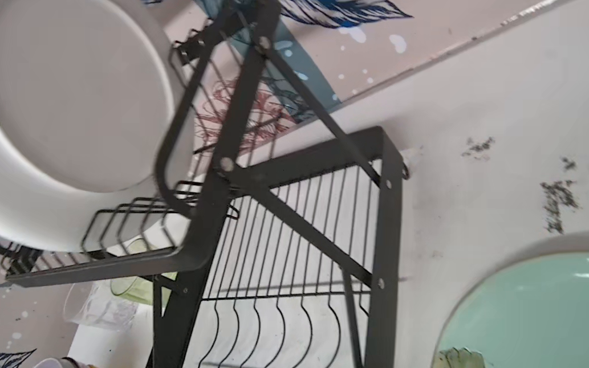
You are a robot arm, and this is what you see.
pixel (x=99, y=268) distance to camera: 0.233 m
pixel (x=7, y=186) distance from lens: 0.211 m
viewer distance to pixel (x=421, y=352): 0.335 m
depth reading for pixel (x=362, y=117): 0.532 m
